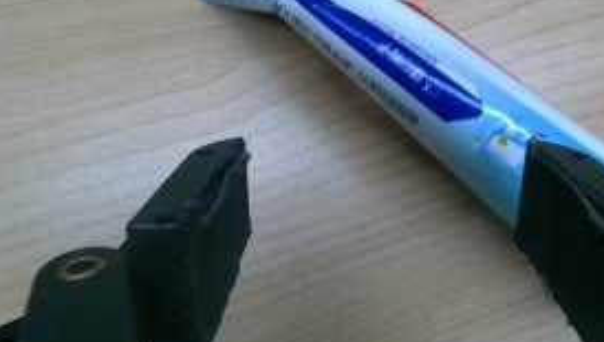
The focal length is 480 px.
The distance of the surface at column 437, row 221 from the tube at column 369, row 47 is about 6.0 cm.
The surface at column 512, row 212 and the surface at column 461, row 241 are 3.6 cm apart.
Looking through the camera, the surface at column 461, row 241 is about 14.9 cm away.
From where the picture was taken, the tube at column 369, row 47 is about 13.1 cm away.
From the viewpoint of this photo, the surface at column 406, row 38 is 13.0 cm away.
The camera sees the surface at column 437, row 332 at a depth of 14.1 cm.
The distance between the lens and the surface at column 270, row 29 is 17.6 cm.
